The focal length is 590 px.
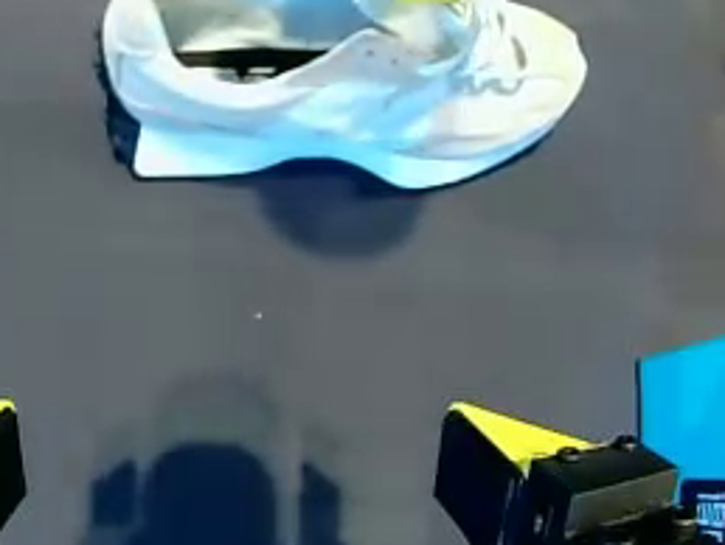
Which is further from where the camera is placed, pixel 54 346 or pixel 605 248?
pixel 605 248

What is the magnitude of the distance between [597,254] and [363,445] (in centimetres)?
19.3

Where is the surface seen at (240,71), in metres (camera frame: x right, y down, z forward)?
(-0.065, -0.110, 0.305)

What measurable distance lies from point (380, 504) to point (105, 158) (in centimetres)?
25.0

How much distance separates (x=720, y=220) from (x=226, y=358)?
38.1 cm

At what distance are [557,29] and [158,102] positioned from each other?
24.3 centimetres

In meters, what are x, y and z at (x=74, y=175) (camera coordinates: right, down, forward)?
(-0.164, -0.054, 0.308)

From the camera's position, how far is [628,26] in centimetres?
43.4

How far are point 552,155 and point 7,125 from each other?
35.3cm

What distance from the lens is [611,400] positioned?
1.149ft

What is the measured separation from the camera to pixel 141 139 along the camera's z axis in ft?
0.99

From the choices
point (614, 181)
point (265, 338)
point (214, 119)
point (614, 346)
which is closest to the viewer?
point (214, 119)

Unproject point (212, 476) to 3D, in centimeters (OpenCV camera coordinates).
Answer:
(-7.4, 10.8, 28.9)

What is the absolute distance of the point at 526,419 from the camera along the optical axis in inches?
13.19

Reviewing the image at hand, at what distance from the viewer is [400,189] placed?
35.0 cm

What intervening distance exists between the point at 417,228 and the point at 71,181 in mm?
204

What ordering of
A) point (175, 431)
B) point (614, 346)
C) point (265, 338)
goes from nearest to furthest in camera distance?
point (175, 431), point (265, 338), point (614, 346)

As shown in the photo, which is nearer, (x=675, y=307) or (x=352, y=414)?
(x=352, y=414)

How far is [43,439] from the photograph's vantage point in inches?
10.71

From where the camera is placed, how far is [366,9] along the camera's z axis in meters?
0.27

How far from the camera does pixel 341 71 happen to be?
254 millimetres

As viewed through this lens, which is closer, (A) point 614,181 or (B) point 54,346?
(B) point 54,346

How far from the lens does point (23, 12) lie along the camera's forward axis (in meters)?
0.32
